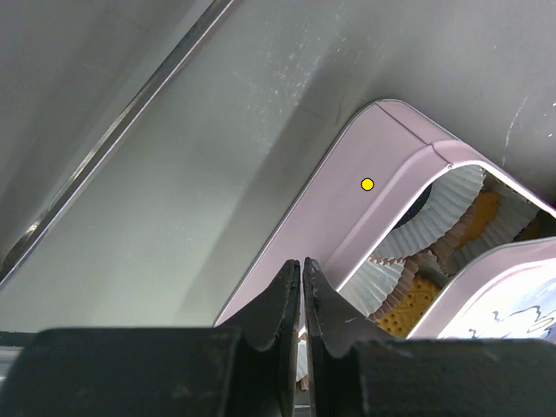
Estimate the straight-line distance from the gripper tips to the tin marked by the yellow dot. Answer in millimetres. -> 43 millimeters
